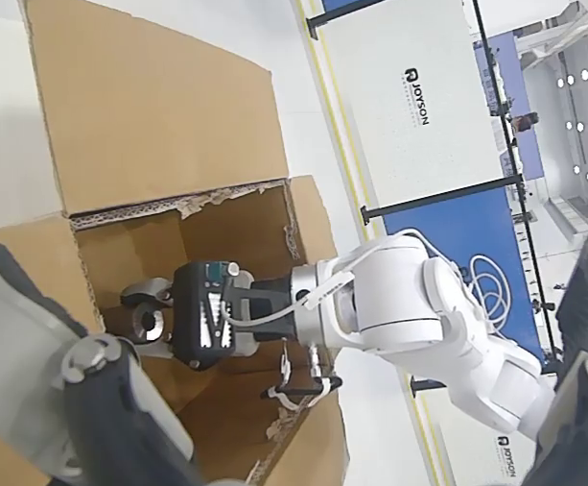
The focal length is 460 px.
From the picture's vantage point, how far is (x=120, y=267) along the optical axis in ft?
1.601

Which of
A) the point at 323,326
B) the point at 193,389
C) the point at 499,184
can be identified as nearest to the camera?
the point at 323,326

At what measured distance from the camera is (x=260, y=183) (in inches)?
18.14

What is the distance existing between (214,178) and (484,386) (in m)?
0.320

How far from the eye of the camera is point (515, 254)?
118.24 inches

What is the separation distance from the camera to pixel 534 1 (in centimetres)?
521.1

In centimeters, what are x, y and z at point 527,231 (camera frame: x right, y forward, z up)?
(157.8, 293.7, 7.0)

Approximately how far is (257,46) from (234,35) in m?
0.222

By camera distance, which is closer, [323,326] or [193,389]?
[323,326]

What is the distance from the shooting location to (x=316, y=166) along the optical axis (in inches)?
107.17

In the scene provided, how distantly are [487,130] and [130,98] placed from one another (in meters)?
2.933

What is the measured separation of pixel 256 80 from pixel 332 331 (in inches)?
9.98

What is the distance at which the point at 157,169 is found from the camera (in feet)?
1.034

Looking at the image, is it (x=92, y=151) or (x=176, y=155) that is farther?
(x=176, y=155)

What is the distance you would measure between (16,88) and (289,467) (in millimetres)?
404

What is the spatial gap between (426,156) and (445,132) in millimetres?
206

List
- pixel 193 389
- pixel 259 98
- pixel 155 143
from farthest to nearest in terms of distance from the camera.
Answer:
pixel 193 389 > pixel 259 98 > pixel 155 143

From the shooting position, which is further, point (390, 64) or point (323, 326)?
point (390, 64)

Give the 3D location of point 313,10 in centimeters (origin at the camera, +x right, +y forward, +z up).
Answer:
(12.2, 305.5, 157.8)

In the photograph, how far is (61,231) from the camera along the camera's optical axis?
9.60 inches

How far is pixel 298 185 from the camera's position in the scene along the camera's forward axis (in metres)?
0.549

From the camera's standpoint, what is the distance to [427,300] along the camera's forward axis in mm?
391

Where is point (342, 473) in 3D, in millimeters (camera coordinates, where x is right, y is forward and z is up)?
(55, 523, -260)
